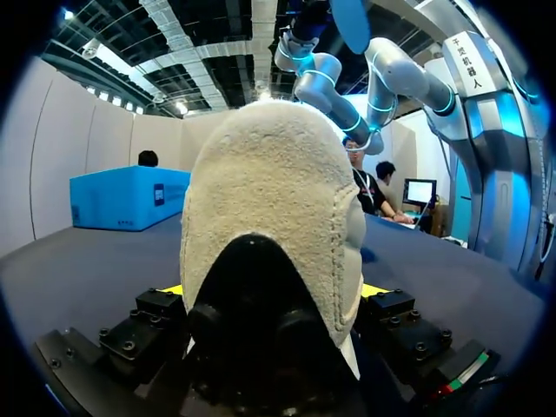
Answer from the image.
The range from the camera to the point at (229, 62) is 3.78 m.
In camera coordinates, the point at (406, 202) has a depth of 2.15 m.
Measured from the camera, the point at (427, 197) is 1.75 m away.
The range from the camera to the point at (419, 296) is 0.12 m.
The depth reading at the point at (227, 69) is 4.08 m.
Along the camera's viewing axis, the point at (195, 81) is 4.07 m out.
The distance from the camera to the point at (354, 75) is 3.91 m.
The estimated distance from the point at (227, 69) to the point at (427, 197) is 5.79 m.
